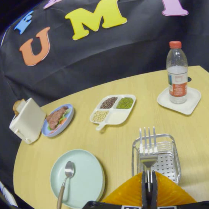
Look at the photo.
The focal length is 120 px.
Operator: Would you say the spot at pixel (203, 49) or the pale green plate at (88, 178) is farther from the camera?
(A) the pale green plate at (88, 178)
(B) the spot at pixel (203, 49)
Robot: B
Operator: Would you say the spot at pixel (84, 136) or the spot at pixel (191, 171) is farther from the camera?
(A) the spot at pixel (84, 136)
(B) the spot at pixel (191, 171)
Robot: A
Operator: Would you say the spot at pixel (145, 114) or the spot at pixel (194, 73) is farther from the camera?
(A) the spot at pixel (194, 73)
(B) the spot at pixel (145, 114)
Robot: A
